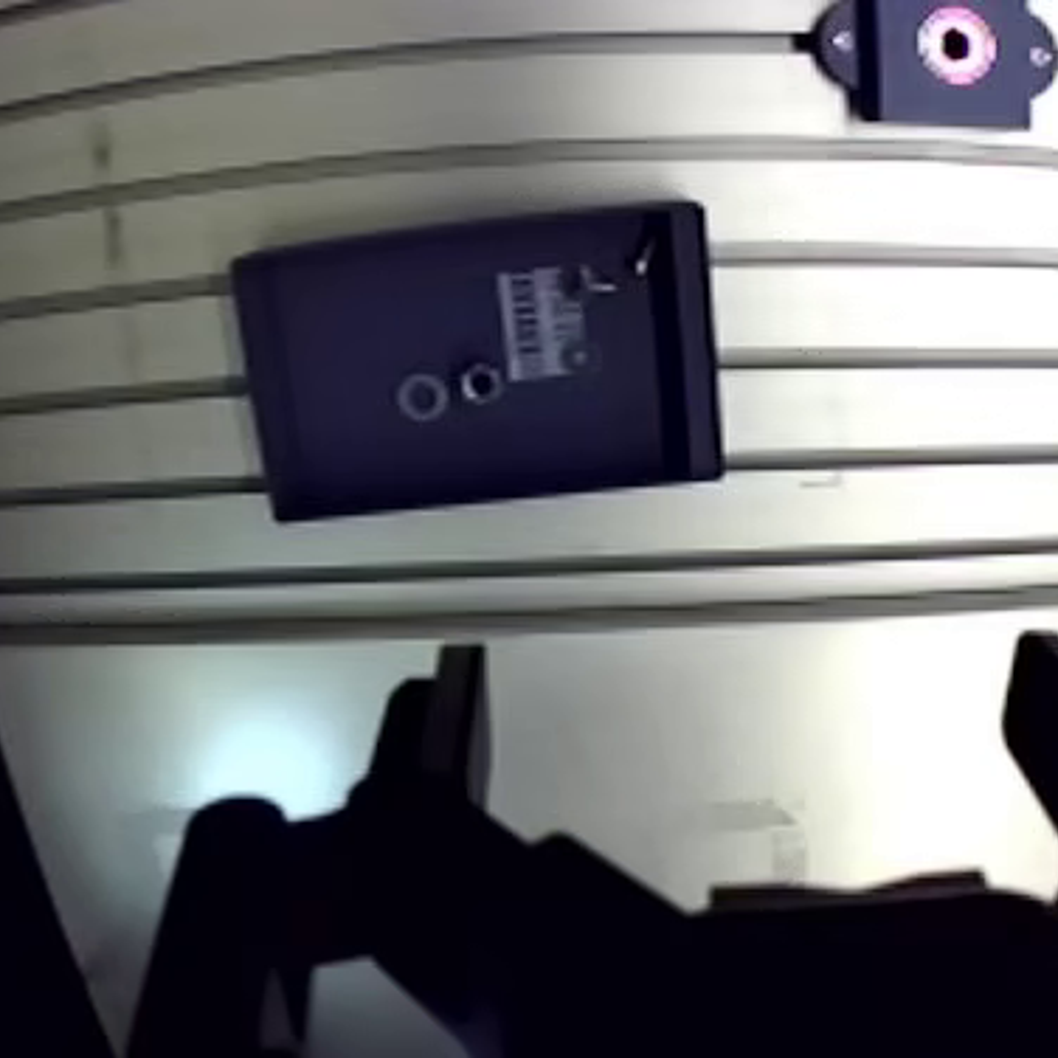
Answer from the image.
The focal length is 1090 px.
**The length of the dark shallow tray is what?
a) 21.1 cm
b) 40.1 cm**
a) 21.1 cm

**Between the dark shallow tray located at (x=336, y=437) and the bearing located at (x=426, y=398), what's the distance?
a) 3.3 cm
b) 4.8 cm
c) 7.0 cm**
b) 4.8 cm

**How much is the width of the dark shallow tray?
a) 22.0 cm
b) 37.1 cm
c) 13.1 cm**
c) 13.1 cm

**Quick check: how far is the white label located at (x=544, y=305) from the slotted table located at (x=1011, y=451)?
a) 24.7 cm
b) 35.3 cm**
a) 24.7 cm

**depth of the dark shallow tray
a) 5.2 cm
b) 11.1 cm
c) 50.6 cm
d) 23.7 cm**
c) 50.6 cm

